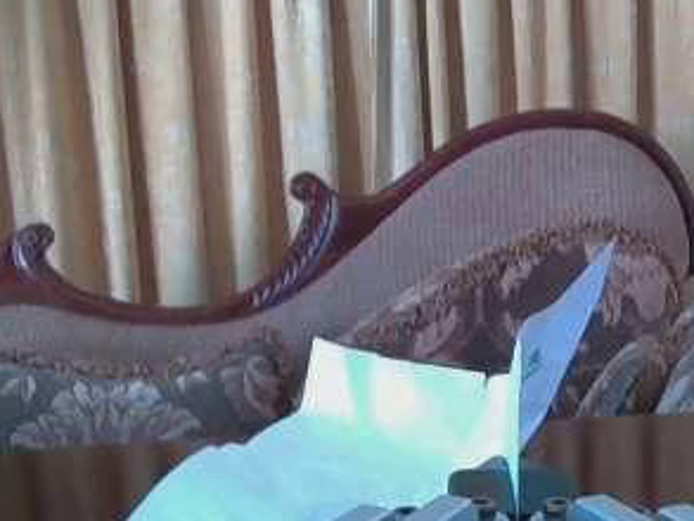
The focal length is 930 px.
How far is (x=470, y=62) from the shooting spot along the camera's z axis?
2411 mm

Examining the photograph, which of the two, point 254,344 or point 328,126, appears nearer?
point 254,344

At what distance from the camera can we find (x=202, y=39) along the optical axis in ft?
7.911

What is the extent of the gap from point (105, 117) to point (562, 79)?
46.36 inches

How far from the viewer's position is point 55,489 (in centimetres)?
67.4

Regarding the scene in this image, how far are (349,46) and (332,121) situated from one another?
0.654ft

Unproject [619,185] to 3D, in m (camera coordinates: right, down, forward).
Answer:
(0.548, -0.151, 1.816)

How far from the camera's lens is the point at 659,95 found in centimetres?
240.1

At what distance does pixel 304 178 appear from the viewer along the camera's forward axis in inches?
75.99

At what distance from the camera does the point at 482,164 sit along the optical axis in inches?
73.68

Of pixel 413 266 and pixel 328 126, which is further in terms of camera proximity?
pixel 328 126

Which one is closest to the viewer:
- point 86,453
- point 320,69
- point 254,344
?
point 86,453

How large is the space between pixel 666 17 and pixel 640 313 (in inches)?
43.68

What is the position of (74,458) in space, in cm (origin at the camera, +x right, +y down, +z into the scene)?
(-20.4, 15.1, 73.2)

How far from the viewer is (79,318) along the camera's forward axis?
193.8cm

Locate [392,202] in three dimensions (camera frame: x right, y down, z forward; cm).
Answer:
(9.7, -12.0, 192.3)

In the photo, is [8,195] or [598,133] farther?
[8,195]

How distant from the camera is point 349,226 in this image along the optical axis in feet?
6.362

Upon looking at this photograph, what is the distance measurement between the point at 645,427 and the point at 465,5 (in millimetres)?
1862

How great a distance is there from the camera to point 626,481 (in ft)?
1.968

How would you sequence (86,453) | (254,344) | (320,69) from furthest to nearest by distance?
1. (320,69)
2. (254,344)
3. (86,453)

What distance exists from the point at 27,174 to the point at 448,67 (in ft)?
3.666

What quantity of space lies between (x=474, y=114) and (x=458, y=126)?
0.054 m
